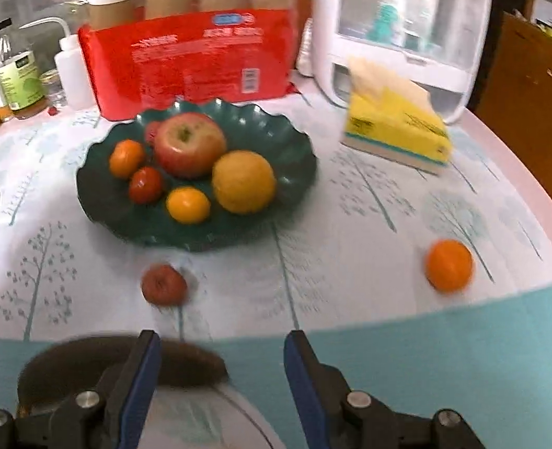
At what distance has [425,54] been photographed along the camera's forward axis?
0.377 m

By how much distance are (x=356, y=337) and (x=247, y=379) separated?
83mm

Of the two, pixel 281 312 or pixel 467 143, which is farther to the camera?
pixel 467 143

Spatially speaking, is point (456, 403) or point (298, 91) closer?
point (456, 403)

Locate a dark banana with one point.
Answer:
(122, 358)

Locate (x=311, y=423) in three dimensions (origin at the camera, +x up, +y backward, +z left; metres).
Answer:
(-0.055, -0.077, -0.012)

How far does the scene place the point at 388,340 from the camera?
21.3cm

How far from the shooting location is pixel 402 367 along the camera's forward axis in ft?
0.655

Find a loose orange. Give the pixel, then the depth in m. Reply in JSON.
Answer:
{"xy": [449, 265], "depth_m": 0.229}

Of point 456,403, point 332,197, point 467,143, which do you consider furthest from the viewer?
point 467,143

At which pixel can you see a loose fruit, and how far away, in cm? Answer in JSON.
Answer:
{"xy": [164, 284], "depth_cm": 20.0}

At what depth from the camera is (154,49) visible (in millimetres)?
327

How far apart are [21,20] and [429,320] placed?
773 mm

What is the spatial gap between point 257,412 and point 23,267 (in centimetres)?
23.7

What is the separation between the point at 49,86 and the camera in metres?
0.412

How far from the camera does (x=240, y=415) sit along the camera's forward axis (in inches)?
6.65

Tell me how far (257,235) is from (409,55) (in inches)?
13.18

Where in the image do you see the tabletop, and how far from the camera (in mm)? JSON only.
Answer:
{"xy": [325, 261], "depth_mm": 257}

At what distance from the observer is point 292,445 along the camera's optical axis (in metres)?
0.159

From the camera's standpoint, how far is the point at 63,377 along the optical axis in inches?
5.72

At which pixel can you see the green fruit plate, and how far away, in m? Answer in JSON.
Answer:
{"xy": [116, 209], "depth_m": 0.263}

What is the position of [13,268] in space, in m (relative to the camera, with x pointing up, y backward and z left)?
(-0.036, -0.217, 0.236)
